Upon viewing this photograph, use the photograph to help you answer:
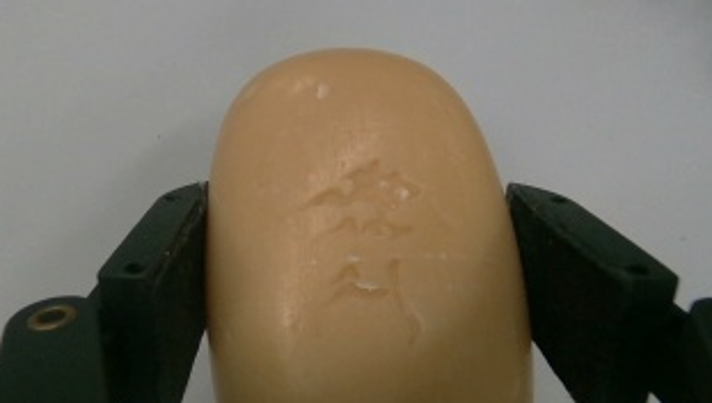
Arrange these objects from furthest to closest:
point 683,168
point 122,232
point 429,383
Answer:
point 683,168 > point 122,232 > point 429,383

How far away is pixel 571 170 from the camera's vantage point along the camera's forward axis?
0.562 feet

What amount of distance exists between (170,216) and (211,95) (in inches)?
3.98

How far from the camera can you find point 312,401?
0.072 metres

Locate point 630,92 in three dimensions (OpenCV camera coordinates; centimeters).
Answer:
(9.7, -3.9, 18.5)

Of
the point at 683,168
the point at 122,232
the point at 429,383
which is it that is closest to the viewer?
the point at 429,383

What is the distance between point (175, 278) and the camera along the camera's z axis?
7.3cm

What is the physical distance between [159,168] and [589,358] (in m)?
0.135

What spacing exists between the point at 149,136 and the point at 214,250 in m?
0.099

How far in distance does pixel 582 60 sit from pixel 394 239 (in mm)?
146

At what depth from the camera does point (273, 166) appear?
84mm

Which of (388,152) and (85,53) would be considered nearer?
(388,152)

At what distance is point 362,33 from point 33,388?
0.166m

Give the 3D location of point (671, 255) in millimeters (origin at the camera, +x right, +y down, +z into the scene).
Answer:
(96, 16, 162)

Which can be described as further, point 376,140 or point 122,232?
point 122,232

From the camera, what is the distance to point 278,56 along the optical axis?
18.2 cm

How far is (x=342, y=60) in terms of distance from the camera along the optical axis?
0.309ft

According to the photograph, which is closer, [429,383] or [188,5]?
[429,383]

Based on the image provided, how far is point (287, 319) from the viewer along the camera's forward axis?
0.244 ft

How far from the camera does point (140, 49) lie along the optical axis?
0.588 feet

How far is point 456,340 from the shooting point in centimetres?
7.7

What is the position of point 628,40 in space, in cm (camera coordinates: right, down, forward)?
(10.1, -6.1, 19.5)

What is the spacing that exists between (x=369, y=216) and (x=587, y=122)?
0.424 ft
